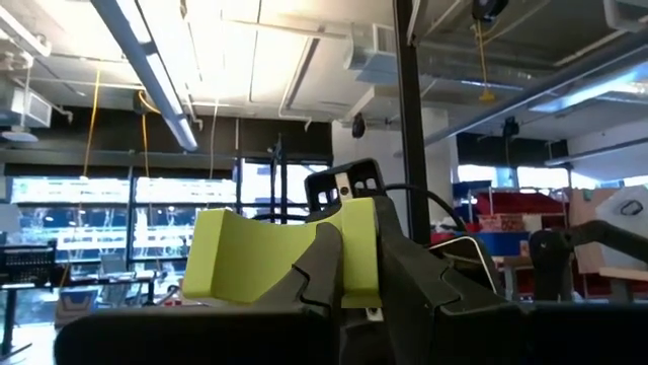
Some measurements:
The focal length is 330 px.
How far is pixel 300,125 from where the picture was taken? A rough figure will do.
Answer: The estimated depth of pixel 300,125 from the camera is 511 cm.
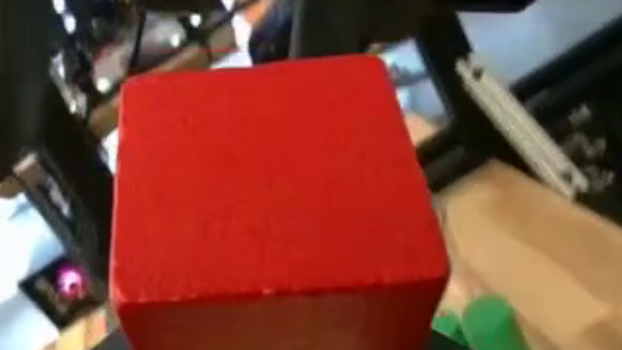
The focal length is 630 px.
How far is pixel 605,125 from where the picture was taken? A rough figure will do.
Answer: The estimated depth of pixel 605,125 from the camera is 66 cm.
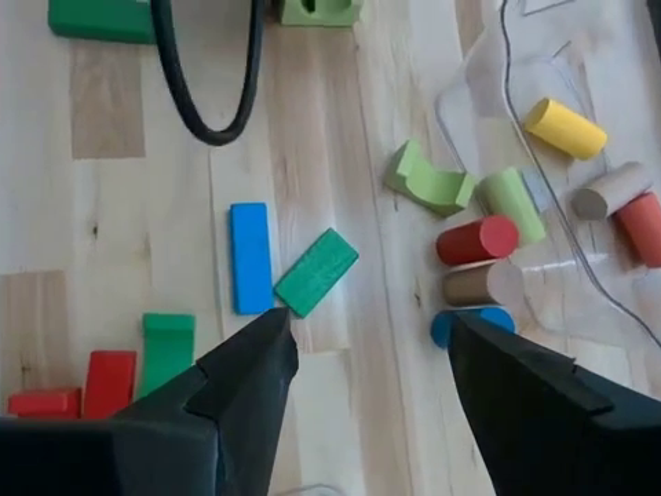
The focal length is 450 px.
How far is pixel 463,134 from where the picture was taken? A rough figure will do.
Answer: The estimated depth of pixel 463,134 from the camera is 37 cm.
